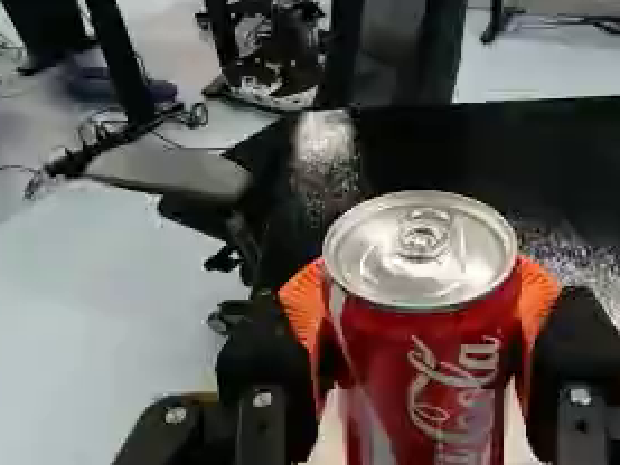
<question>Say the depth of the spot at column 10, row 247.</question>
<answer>1.82 m</answer>
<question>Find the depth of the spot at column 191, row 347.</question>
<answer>1.41 m</answer>
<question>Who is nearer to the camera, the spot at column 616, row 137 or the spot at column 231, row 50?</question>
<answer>the spot at column 616, row 137</answer>
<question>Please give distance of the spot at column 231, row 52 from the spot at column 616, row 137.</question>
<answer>2.25 m</answer>
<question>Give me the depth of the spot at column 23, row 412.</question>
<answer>1.34 m</answer>
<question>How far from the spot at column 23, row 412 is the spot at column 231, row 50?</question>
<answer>1.69 m</answer>
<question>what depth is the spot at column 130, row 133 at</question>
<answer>2.21 m</answer>
